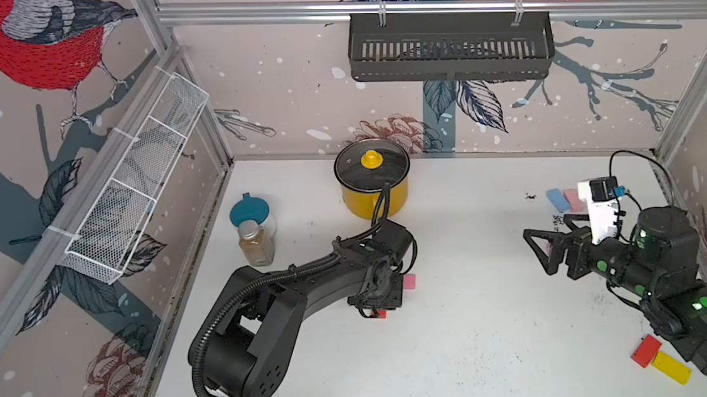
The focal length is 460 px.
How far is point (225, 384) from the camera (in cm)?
48.1
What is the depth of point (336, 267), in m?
0.618
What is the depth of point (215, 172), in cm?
126.2
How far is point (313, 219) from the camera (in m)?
1.100
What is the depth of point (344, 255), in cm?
66.7
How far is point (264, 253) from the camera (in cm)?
100.1
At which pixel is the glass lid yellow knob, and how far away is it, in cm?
(365, 165), 103.5 cm
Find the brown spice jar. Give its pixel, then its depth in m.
(256, 239), 0.964 m
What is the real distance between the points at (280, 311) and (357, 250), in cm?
21.8
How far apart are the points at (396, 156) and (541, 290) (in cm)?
44.6
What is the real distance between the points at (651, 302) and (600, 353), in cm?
38.0
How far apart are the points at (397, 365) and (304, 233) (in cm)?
38.7
